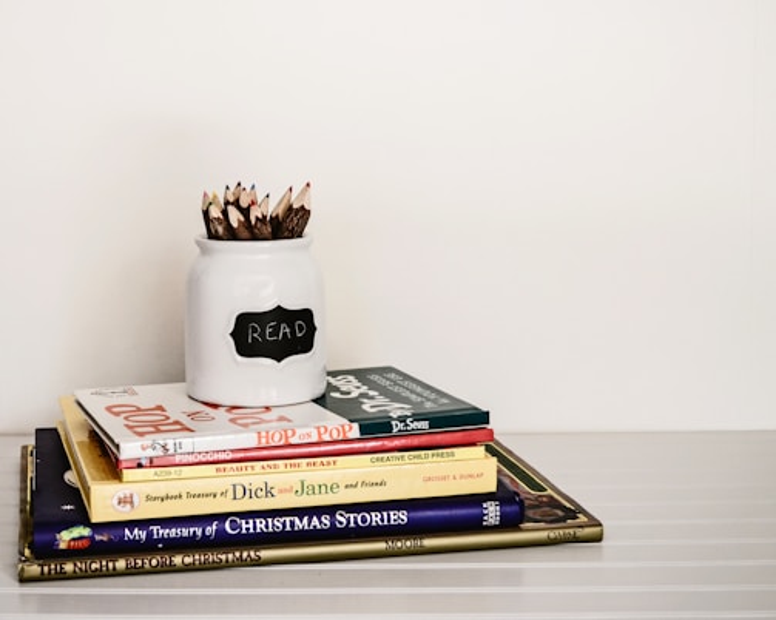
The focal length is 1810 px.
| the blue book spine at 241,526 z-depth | 104.9 centimeters |
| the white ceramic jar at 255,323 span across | 8.7 centimeters |
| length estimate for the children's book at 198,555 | 33.8 centimeters |
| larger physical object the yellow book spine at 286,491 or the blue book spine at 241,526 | the blue book spine |
